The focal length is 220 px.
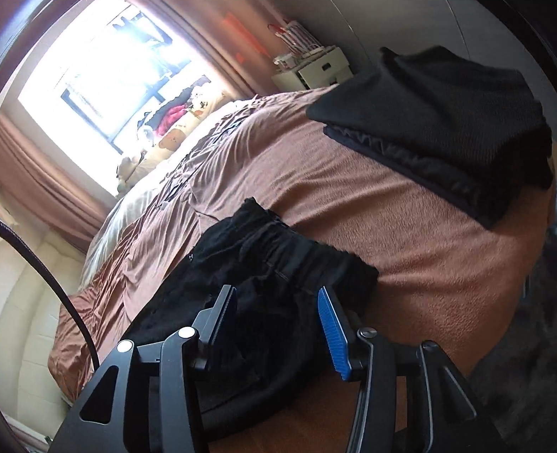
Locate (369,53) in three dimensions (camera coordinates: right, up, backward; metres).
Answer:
(0.580, 1.113, -1.027)

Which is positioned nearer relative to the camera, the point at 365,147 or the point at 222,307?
the point at 222,307

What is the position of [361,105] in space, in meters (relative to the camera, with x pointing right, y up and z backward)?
(0.110, 0.161, -0.252)

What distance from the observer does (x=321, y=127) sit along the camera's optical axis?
395 mm

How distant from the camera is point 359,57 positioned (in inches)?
43.99

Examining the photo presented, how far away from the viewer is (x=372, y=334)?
0.236 ft

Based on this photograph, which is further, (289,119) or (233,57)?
(233,57)

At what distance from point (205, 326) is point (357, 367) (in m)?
0.059

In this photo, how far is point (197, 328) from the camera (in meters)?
0.078

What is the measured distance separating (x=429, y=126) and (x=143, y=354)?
26.6 cm

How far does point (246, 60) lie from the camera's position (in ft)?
4.135

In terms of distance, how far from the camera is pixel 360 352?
6.7 cm

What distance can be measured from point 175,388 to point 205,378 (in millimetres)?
14

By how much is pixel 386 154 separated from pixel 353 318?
20.3 cm

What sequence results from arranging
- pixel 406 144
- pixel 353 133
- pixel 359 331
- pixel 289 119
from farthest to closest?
pixel 289 119 → pixel 353 133 → pixel 406 144 → pixel 359 331

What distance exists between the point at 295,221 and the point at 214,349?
213mm

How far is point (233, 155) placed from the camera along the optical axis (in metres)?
0.540

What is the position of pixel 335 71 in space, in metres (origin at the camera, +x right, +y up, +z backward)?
(0.399, 1.090, -1.256)

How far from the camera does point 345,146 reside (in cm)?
31.1

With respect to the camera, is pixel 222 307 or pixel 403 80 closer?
pixel 222 307

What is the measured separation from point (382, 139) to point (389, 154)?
2.0cm

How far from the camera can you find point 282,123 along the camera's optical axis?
0.486 metres

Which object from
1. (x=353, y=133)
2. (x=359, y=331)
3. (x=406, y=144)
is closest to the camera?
(x=359, y=331)
